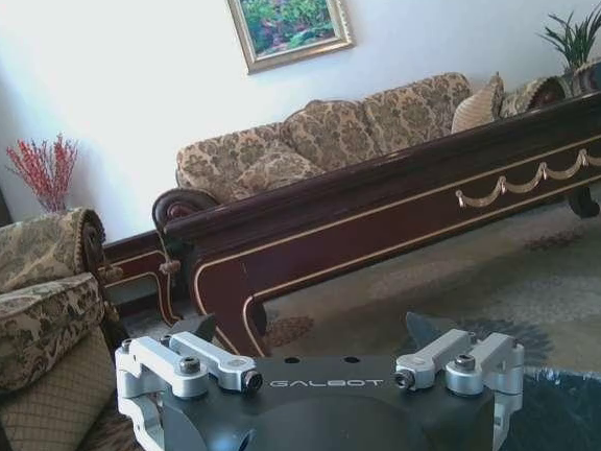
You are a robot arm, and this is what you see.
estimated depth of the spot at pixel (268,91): 2888 millimeters
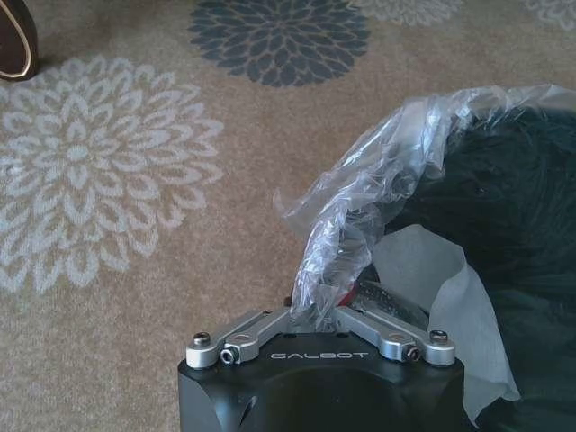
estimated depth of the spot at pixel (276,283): 474 millimeters
